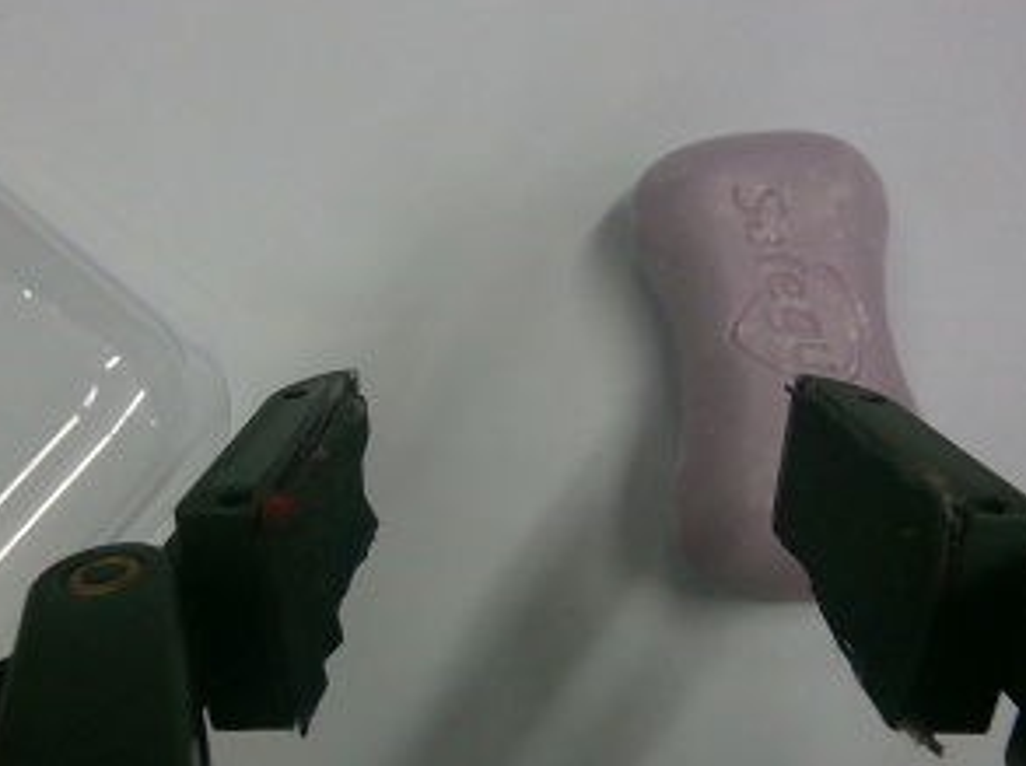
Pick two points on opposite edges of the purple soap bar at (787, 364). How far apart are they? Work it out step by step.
Actual span ≈ 3.7 cm
Endpoints: (681, 380), (892, 349)
Span in pixels = √((892 − 681)² + (380 − 349)²) = 213 px
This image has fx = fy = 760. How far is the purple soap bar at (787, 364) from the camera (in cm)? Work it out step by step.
Depth = focal length × actual span / span in pixels = 760 × 3.7 / 213 = 13.2 cm
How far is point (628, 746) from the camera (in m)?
0.15
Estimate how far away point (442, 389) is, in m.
0.17
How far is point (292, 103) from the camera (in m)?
0.19
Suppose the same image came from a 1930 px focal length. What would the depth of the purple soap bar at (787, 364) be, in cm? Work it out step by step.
Depth = focal length × actual span / span in pixels = 1930 × 3.7 / 213 = 33.5 cm
